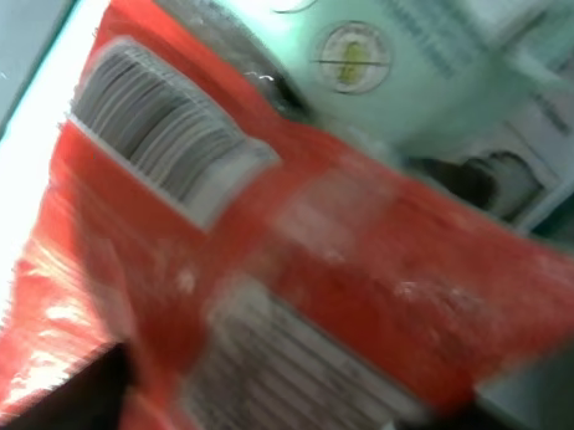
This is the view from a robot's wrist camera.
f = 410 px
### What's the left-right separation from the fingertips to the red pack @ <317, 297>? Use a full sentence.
To line the gripper up with the red pack @ <317, 297>, it needs to move 0.5 inches right.

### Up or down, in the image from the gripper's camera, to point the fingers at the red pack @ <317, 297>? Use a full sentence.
Going by the hand-eye camera, the hand must shift toward the red pack @ <317, 297> up.

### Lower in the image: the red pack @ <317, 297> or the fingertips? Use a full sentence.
In the image, the fingertips appear lower than the red pack @ <317, 297>.

